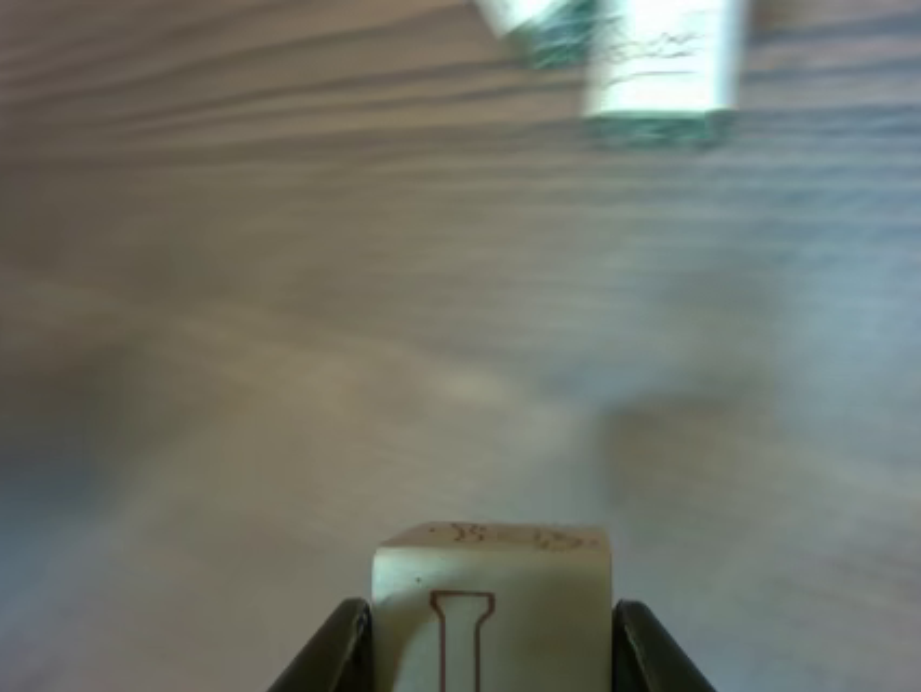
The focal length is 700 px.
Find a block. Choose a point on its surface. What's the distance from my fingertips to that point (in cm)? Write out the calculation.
Where the fingertips would meet: at (489, 644), depth: about 9.5 cm
Block: at (489, 591), depth: about 8.3 cm
Forward = object depth - fingertip depth = 8.3 - 9.5 = -1.2 cm
Right of the fingertips: about 0.0 cm
Down from the fingertips: about -1.1 cm
Distance = sqrt(forward^2 + right^2 + down^2) = sqrt((-1.2)^2 + 0.0^2 + (-1.1)^2) = 1.6 cm
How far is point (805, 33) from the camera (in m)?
0.177
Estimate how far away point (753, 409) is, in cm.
18.5
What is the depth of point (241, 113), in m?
0.229
